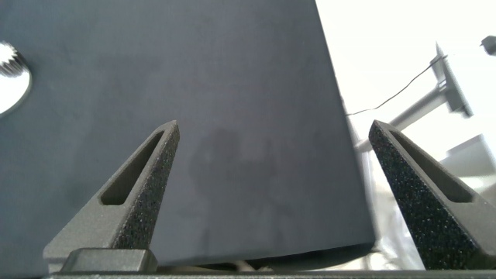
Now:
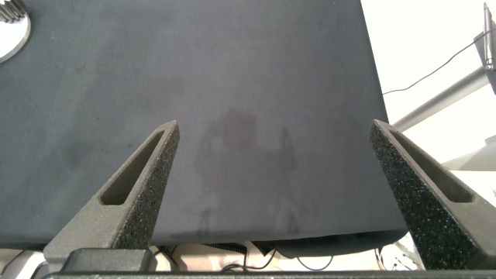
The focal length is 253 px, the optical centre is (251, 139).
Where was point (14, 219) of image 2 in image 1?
[22, 261]
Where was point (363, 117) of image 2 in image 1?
[334, 143]
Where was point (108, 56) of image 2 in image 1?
[103, 103]
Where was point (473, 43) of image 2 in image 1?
[430, 67]
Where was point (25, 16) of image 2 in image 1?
[25, 70]
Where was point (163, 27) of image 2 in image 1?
[153, 73]
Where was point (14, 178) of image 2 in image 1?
[21, 222]
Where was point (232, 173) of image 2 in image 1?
[221, 202]
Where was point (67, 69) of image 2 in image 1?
[66, 116]
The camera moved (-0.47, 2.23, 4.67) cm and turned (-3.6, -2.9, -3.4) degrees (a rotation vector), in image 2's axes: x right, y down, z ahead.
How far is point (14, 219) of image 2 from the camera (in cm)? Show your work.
In image 1: (22, 261)
Lens distortion: small
Corrected for the turn = (22, 261) rotated by (3.6, 2.9, 3.4) degrees = (44, 225)
Parallax in x = 44 - 14 = 30 px
Pixels from centre = 44 - 251 = -207 px
Depth = (focal length * move right - pixels from centre * move ahead) / parallax = (253 * (-0.47) - (-207) * 4.67) / 30 = (-118.91 - (-966.69)) / 30 = 847.78 / 30 = 28.3 cm
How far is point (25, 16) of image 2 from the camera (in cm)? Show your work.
In image 1: (25, 70)
Lens distortion: small
Corrected for the turn = (25, 70) rotated by (3.6, 2.9, 3.4) degrees = (48, 43)
Parallax in y = 43 - 16 = 27 px
Pixels from centre = 43 - 139 = -96 px
Depth = (focal length * move down - pixels from centre * move ahead) / parallax = (253 * 2.23 - (-96) * 4.67) / 27 = (564.19 - (-448.32)) / 27 = 1012.51 / 27 = 37.5 cm
